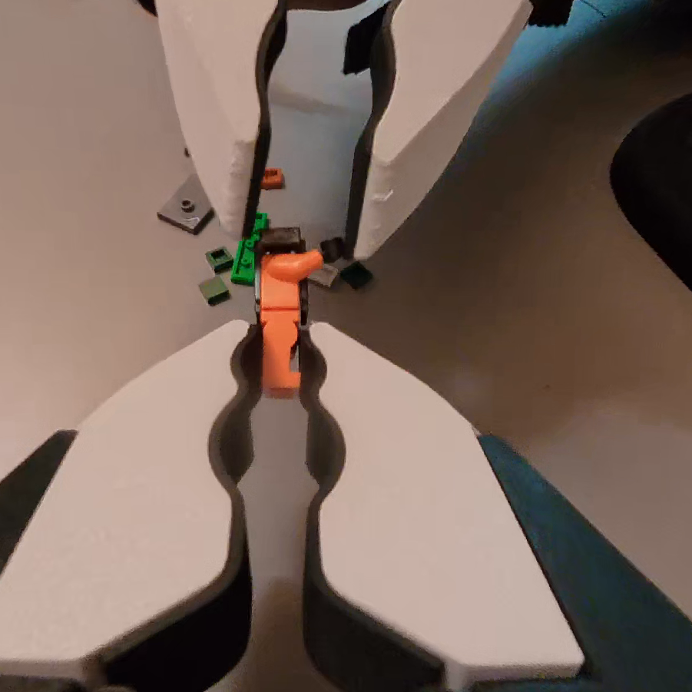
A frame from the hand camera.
Report the depth value at the surface at 134,442. (in meters)
0.088 m from the camera.
the surface at 541,123 vs the surface at 150,220, which is further away
That's the surface at 541,123.
Depth estimate for the surface at 629,442, please. (in meters)
Somewhere near 0.198 m.
Find the depth of the surface at 662,250. (in meters)
Close to 0.240 m.
From where this photo was taken, how far away is the surface at 197,288 in meters?
Approximately 0.210 m.
How far from the camera would you say the surface at 510,395 is in meters?
0.202 m or so.
